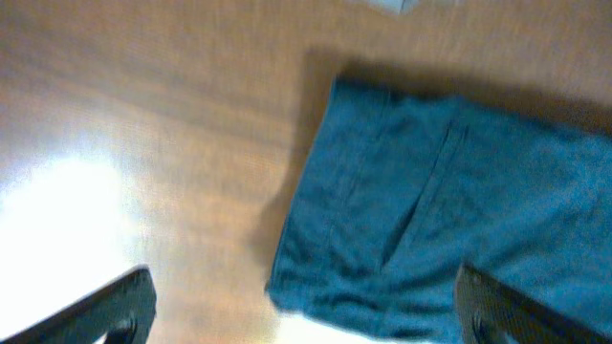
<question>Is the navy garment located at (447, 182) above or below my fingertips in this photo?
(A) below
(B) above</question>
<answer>(B)</answer>
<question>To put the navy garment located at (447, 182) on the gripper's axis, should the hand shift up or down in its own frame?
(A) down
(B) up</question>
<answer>(A)</answer>
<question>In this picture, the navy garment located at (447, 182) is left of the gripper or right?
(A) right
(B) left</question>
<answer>(A)</answer>
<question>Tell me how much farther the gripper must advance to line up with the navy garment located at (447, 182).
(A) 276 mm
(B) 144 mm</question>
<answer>(B)</answer>
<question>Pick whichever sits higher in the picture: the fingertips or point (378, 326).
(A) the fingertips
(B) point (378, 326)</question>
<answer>(A)</answer>
